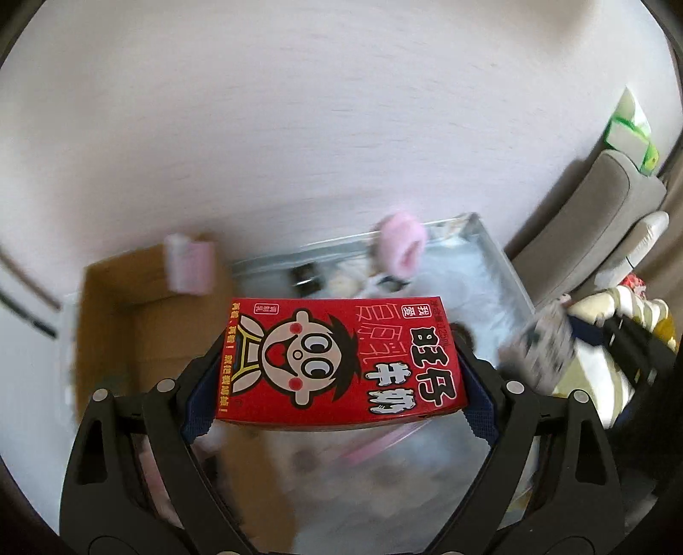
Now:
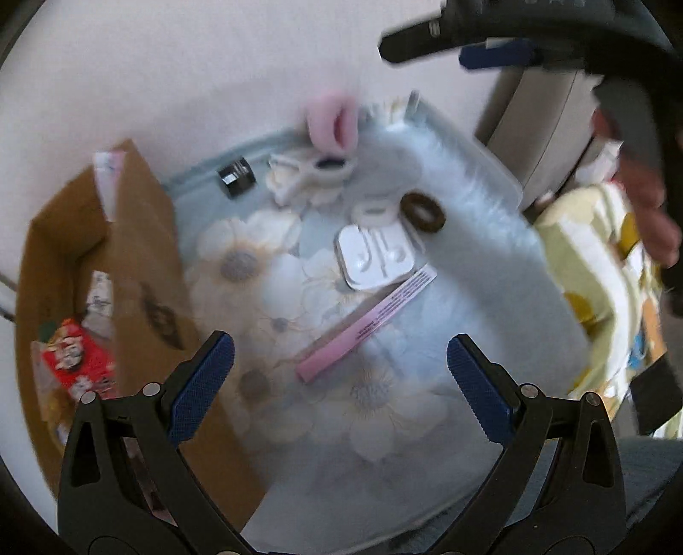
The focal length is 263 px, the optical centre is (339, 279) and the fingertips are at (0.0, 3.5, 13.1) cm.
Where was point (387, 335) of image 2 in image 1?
[411, 441]
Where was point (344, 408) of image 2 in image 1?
[370, 484]
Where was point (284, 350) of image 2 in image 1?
[332, 438]
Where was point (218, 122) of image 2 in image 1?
[295, 224]
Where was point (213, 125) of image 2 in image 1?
[293, 229]
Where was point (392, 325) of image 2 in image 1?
[416, 434]
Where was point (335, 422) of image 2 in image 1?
[362, 492]
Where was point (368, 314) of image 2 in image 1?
[401, 425]
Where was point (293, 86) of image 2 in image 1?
[370, 204]
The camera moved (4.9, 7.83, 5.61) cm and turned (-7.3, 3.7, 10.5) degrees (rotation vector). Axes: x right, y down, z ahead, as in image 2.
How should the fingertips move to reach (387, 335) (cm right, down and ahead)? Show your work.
Match in image 1: (411, 441)
Lens distortion: too large to triangulate
Depth ≈ 20.7 cm
Right of the camera ≈ 3.9 cm
Down from the camera ≈ 4.5 cm
From the fingertips = (right, down, depth) - fingertips = (3.9, 4.5, 20.7) - (0.0, 3.5, 13.1) = (3.9, 1.0, 7.6) cm
Between the fingers? no
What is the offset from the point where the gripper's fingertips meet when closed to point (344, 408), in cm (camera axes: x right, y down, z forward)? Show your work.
Match in image 1: (370, 484)
Lens distortion: too large to triangulate
Depth ≈ 18.3 cm
Right of the camera ≈ 0.4 cm
Down from the camera ≈ 9.8 cm
From the fingertips = (right, down, depth) - fingertips = (0.4, 9.8, 18.3) - (0.0, 3.5, 13.1) = (0.4, 6.3, 5.2) cm
Between the fingers? no
